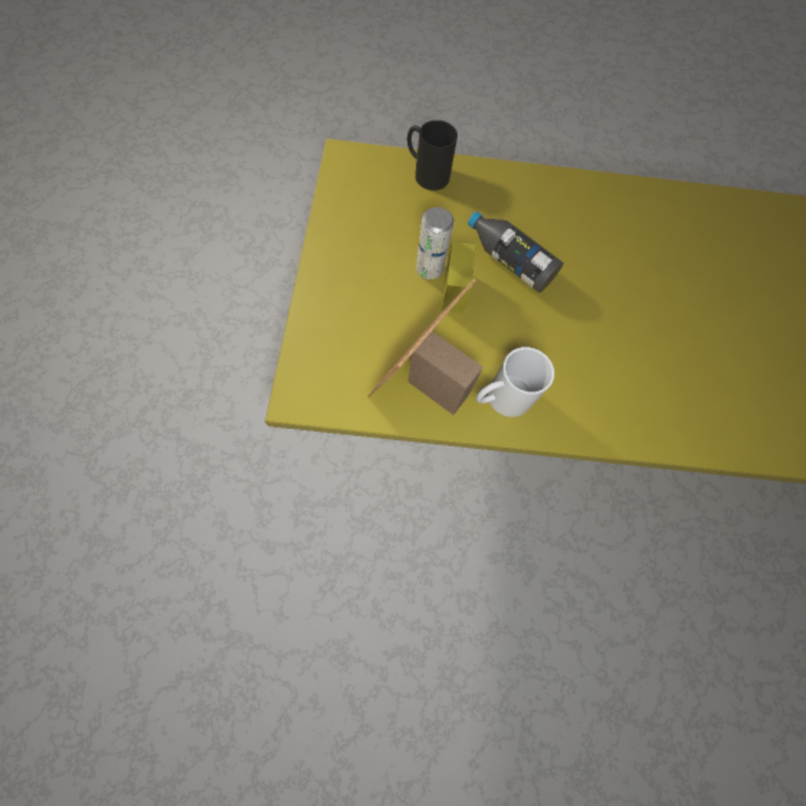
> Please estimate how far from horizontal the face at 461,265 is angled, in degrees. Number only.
0
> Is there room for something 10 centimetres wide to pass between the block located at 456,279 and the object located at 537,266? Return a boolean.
False
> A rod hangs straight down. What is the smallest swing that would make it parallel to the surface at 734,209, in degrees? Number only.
90
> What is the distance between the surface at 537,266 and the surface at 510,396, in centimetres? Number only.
27
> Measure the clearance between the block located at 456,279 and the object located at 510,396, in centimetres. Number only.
14
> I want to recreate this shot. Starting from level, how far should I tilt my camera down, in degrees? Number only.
69
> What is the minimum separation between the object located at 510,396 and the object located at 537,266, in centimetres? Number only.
17
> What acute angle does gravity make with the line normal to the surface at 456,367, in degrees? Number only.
0
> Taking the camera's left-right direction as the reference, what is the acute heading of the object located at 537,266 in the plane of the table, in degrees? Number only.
44
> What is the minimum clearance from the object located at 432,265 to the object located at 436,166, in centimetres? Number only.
17
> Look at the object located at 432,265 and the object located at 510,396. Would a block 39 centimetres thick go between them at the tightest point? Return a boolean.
False
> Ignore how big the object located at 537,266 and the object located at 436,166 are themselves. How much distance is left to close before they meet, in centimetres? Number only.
11
